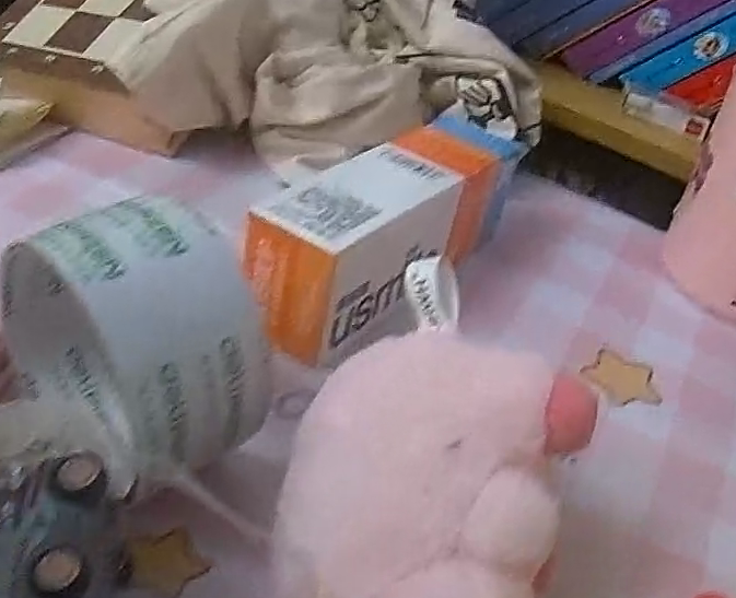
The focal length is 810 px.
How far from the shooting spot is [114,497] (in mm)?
192

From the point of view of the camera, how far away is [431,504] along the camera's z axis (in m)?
0.176

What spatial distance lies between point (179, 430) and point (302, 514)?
4.0 centimetres

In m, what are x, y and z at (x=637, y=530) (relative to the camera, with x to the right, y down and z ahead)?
(0.093, 0.078, 0.263)

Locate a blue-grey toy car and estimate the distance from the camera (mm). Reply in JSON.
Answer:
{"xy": [42, 590], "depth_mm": 163}

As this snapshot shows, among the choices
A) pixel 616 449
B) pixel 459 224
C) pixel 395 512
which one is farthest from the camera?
pixel 459 224

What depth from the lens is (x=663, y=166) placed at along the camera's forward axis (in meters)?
0.464

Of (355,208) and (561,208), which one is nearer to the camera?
(355,208)

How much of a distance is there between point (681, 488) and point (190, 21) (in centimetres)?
29.7

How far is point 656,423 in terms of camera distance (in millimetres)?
312

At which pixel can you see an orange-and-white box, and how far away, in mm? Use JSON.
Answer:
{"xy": [381, 241], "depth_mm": 299}

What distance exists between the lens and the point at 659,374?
1.119 ft

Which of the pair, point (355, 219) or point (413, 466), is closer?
point (413, 466)

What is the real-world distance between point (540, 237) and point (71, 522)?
0.299 metres

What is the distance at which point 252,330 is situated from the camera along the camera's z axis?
215mm

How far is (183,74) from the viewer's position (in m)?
0.383

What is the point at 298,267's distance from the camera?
0.935 feet

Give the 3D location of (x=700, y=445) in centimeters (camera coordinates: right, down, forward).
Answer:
(13.4, 5.5, 30.7)

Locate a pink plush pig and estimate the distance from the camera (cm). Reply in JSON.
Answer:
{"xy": [430, 552], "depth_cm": 17.3}

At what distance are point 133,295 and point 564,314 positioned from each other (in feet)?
0.731
